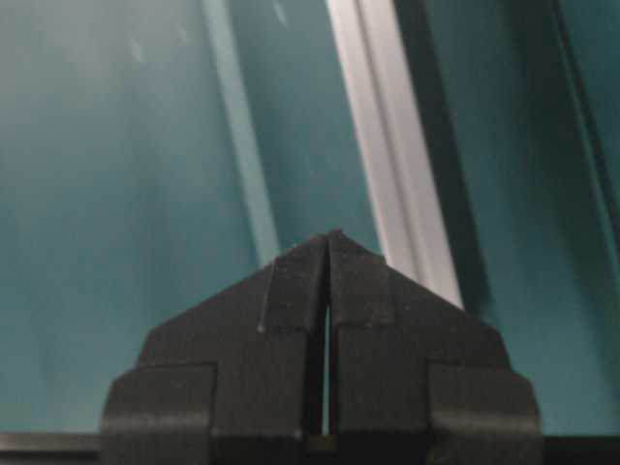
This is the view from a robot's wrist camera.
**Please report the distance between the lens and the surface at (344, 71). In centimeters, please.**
34.6

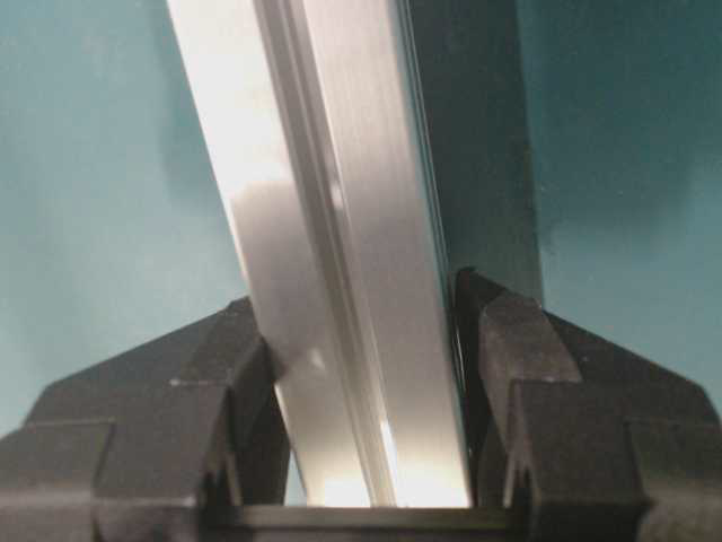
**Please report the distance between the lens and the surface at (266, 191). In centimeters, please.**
10.8

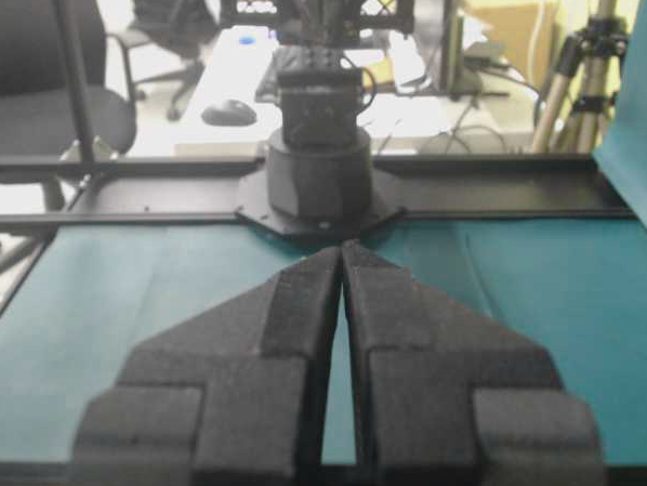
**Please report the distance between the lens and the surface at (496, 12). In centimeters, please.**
234.9

